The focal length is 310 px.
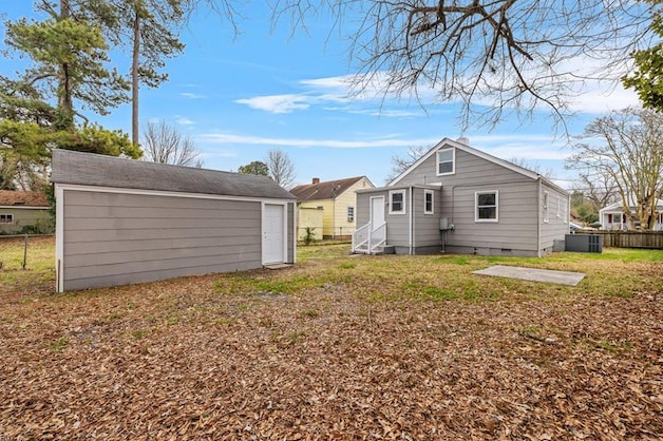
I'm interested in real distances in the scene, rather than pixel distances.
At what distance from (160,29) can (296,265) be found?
10658 millimetres

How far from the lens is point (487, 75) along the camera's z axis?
4.88 metres

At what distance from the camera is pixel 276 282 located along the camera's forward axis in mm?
7104

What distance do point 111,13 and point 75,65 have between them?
5946 mm

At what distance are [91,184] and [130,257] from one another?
1731 mm

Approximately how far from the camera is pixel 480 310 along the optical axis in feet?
15.7

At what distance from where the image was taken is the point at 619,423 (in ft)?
7.07

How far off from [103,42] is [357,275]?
1548 centimetres

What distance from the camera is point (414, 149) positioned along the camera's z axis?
27.7 m

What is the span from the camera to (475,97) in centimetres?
497

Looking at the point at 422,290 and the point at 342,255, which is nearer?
the point at 422,290

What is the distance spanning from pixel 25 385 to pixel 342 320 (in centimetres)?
331

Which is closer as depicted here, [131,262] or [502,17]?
[502,17]

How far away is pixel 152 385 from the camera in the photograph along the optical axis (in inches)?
108

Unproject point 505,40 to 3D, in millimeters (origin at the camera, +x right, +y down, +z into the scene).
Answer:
(2512, -2599, 4526)

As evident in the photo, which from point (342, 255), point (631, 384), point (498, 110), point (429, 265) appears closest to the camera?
point (631, 384)

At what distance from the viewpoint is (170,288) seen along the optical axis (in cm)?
645

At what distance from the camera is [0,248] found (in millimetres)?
13942

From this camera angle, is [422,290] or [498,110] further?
[422,290]

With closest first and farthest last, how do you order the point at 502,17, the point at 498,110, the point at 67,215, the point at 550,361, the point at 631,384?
the point at 631,384, the point at 550,361, the point at 502,17, the point at 498,110, the point at 67,215

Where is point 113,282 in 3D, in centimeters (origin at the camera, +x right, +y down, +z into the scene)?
(-466, 132, 665)

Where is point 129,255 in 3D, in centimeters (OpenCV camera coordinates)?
(-446, 79, 687)

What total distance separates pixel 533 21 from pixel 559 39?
1.36ft
